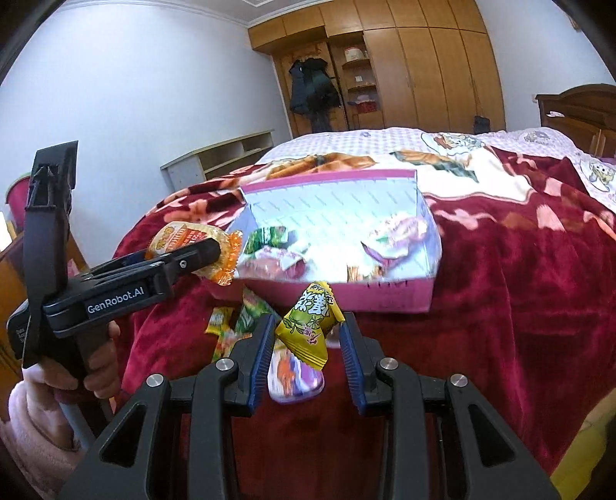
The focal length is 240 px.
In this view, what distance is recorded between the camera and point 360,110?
8.758 ft

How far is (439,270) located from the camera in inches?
9.70

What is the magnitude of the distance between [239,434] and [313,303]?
148 millimetres

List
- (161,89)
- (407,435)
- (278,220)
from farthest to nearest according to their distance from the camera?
1. (161,89)
2. (278,220)
3. (407,435)

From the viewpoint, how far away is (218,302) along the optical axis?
1.019 ft

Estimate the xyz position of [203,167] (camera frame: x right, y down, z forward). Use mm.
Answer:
(-736, -642, 1465)

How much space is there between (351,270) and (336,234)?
108 millimetres

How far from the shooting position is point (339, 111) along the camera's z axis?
9.450 ft

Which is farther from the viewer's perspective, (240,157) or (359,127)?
(359,127)

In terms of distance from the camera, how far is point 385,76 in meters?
2.050

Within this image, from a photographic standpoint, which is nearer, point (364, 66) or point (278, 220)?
point (278, 220)

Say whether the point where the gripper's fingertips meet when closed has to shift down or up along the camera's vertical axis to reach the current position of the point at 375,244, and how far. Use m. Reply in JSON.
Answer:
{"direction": "up", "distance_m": 0.053}

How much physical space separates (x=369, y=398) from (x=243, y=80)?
3.124 metres

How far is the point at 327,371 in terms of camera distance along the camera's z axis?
0.200 metres

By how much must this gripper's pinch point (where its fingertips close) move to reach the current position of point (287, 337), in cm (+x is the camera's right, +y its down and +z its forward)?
(-1.1, 0.2, -1.8)

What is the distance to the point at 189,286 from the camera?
0.339 metres

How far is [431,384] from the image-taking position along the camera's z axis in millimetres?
68

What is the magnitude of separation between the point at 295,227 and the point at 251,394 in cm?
34.3

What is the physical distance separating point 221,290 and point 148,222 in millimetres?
341

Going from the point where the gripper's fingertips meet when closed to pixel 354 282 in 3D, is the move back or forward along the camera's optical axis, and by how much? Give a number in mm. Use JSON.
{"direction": "forward", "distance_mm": 80}

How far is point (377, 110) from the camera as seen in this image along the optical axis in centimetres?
253.0

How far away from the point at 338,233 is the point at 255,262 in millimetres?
135

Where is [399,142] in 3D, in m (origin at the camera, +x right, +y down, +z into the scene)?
(0.371, -0.472, 0.830)

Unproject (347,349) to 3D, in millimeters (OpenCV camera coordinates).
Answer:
(16, 38, 94)

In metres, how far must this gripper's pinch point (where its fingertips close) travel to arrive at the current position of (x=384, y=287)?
0.101

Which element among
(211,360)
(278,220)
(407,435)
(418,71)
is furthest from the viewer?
(418,71)

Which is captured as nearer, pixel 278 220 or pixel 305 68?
pixel 278 220
